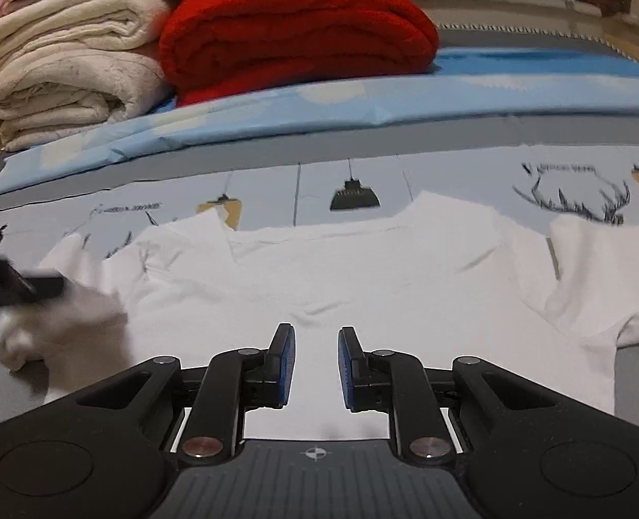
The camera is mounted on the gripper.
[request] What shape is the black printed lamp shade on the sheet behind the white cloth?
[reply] It is roughly a trapezoid, wider at the bottom than at the top.
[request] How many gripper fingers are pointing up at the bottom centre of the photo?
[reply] There are two gripper fingers.
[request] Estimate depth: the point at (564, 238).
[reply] about 35.7 centimetres
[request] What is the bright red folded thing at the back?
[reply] A folded blanket or towel
